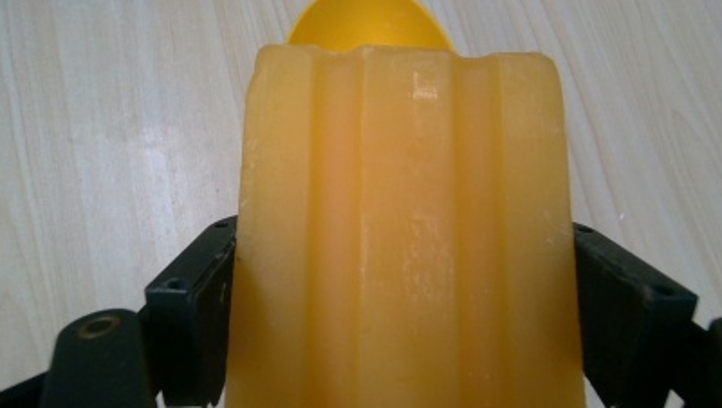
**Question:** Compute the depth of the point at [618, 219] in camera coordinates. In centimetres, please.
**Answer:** ~20.7 cm

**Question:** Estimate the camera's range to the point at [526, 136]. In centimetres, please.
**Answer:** ~7.9 cm

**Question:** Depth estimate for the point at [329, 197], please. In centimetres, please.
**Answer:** ~7.6 cm

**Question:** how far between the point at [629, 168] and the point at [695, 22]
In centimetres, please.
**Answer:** ~10.4 cm

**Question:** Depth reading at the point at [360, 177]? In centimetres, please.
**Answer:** ~7.6 cm

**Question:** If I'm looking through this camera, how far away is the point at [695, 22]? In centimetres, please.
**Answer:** ~23.2 cm

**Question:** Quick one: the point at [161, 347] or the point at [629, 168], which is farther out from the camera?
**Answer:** the point at [629, 168]

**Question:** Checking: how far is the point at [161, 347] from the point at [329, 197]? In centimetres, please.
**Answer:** ~3.9 cm

